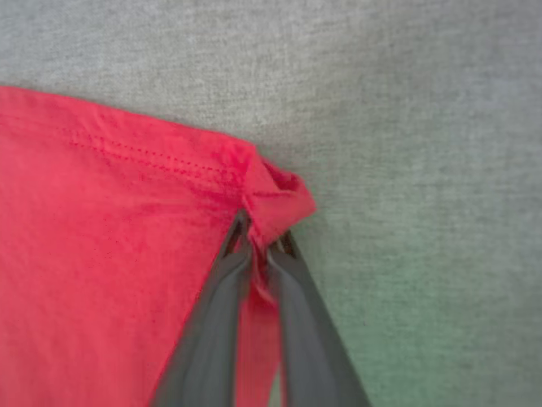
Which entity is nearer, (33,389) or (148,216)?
(148,216)

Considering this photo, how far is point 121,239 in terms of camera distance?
0.345ft

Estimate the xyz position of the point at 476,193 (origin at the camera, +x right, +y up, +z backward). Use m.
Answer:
(0.065, 0.003, -0.089)

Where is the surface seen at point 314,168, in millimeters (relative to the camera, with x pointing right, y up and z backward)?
(14, 12, -94)

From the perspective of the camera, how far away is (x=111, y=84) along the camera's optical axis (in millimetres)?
99

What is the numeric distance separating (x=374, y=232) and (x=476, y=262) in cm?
3.4

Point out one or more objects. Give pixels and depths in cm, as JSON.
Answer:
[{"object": "red fabric", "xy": [62, 226], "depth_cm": 10.7}]

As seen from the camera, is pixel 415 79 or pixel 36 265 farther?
pixel 36 265

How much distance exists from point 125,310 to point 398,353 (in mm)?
105

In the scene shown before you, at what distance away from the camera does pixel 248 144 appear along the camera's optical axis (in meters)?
0.093

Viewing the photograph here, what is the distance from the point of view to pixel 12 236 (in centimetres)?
11.1

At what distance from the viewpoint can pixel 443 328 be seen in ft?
0.314

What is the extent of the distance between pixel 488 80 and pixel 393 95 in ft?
0.092

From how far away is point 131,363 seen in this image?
112mm

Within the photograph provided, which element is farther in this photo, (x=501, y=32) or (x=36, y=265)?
(x=36, y=265)

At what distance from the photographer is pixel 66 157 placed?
0.102m

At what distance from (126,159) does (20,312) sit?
0.305 feet

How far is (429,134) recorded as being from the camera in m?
0.089
